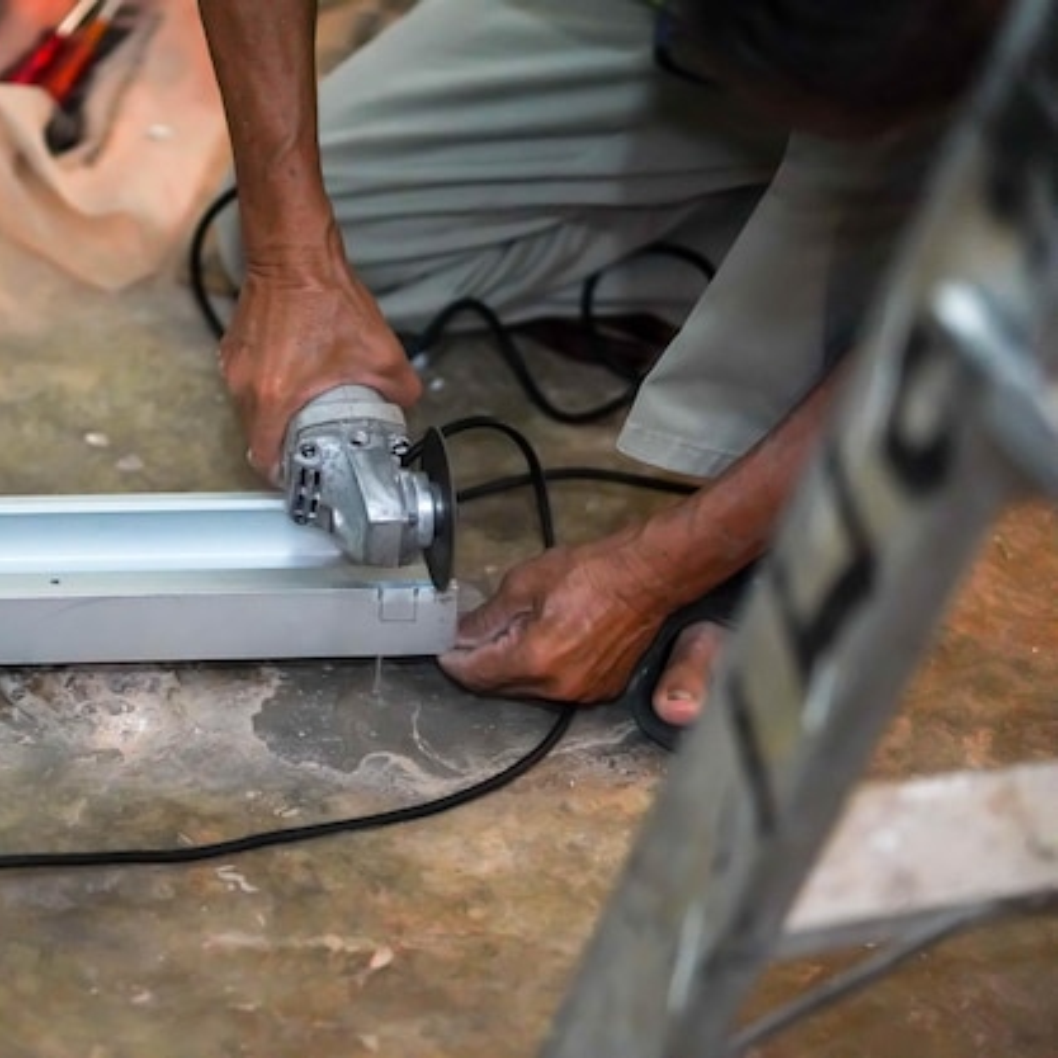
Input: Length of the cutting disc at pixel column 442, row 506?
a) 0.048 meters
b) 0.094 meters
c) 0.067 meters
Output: b
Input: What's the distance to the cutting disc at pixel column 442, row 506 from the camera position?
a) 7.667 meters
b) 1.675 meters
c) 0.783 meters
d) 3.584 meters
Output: b
